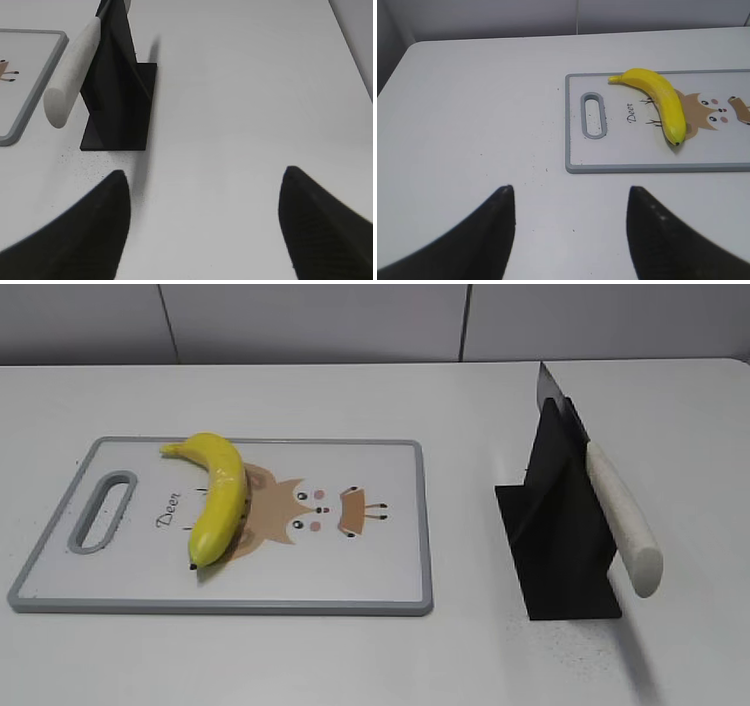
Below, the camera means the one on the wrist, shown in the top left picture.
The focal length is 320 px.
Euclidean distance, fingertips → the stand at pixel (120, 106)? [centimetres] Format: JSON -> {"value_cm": 28.8}
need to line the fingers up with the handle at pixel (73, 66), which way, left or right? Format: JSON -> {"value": "left"}
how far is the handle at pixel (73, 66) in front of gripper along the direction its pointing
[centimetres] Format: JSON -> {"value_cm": 16.5}
